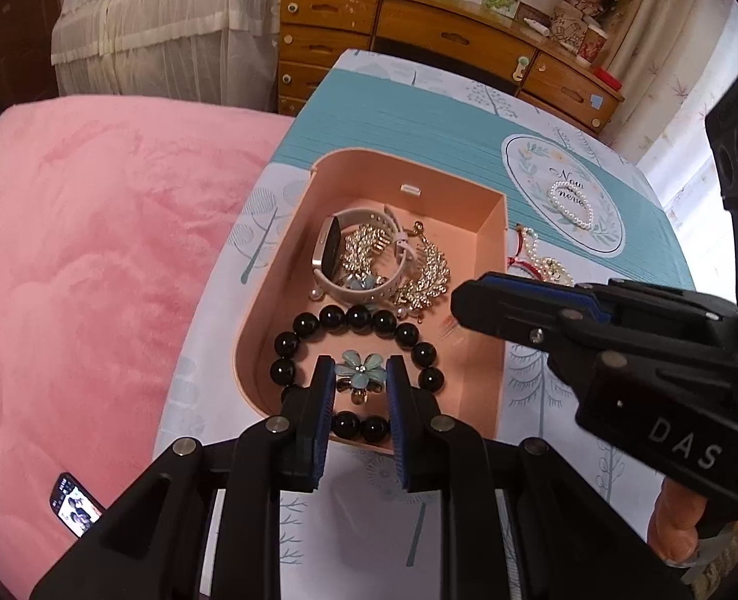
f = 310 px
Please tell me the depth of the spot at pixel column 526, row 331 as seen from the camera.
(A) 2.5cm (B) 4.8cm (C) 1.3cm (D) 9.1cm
D
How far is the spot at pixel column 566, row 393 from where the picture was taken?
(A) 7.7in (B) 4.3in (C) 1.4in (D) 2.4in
A
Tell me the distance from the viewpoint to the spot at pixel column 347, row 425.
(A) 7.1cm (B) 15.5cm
B
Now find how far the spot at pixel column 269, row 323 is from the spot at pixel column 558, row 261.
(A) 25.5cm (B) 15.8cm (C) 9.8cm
A
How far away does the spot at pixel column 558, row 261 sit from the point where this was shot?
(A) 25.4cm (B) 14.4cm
A
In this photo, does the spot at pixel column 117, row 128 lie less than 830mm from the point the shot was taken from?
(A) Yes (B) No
A
